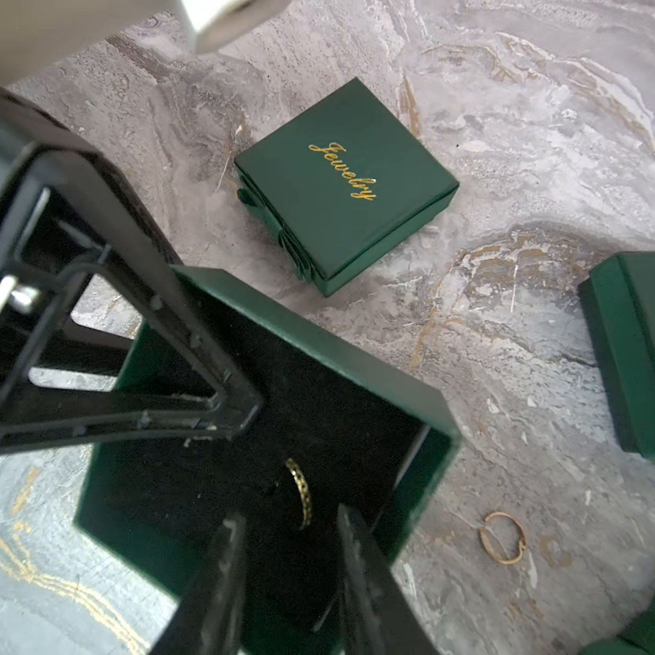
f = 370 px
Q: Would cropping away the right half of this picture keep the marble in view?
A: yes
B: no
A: B: no
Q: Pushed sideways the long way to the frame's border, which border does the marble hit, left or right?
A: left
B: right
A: A: left
